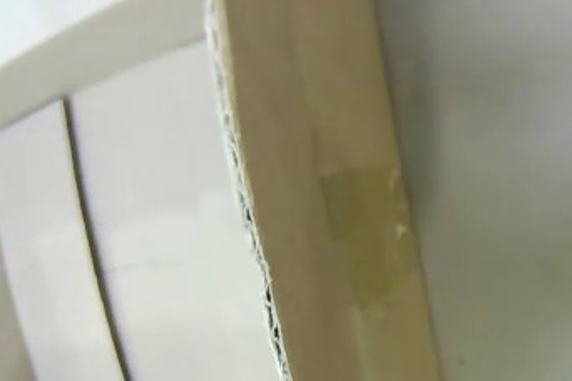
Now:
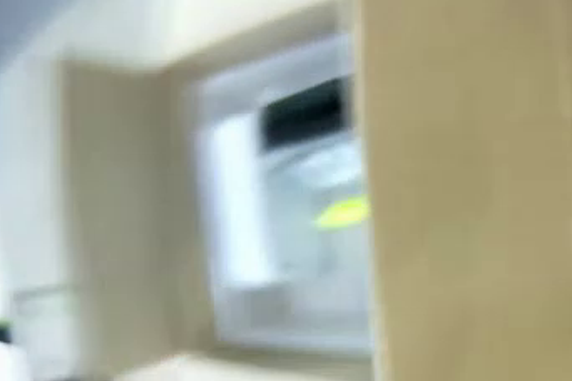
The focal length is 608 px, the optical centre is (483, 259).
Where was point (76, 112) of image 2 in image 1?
out of view
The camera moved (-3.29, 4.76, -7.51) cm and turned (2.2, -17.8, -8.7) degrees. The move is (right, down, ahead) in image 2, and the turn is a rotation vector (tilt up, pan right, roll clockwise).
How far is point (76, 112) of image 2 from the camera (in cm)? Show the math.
Same point in image 1: out of view, so can't triangulate
Depth by eye: about 38.6 cm
